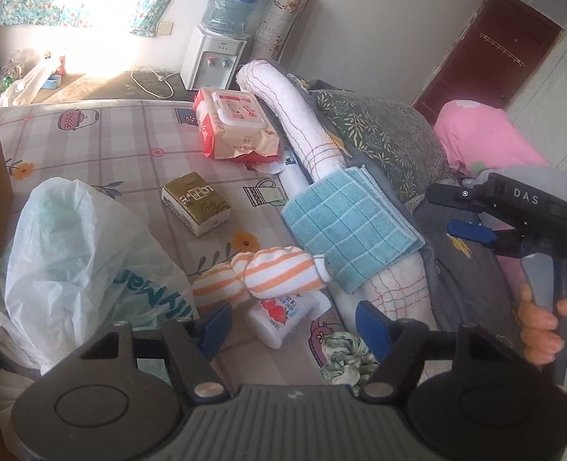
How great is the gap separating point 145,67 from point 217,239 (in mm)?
1679

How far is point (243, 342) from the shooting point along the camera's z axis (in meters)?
0.279

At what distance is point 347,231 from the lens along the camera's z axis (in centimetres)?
36.6

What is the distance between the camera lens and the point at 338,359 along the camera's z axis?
0.886ft

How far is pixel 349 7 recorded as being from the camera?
151.3 cm

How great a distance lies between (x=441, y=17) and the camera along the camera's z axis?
169.8cm

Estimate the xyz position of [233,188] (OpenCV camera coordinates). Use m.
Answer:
(-0.073, -0.061, 0.413)

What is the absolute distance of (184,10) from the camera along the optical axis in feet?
4.052

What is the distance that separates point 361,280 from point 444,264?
0.208 m

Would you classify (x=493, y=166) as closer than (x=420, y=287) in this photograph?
No

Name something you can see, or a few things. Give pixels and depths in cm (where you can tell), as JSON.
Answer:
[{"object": "long rolled white towel", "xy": [292, 129], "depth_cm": 45.0}, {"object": "white plastic bag", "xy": [72, 245], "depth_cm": 15.3}, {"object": "water dispenser", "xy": [215, 60]}, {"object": "knotted orange-striped cloth", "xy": [265, 275], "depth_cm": 24.4}, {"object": "bed sheet", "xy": [110, 144], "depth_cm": 37.3}, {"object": "small white tissue pack", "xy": [284, 315], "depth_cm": 25.9}]

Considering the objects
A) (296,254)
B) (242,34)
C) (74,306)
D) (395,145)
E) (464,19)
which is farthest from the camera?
(464,19)

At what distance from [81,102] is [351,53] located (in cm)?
204.2

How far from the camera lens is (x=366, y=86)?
2.216 meters

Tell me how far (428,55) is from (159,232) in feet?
9.209

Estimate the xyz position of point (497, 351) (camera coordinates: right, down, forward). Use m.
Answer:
(0.065, 0.036, 0.064)

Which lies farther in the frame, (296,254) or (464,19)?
(464,19)

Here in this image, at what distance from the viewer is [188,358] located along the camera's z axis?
0.240ft
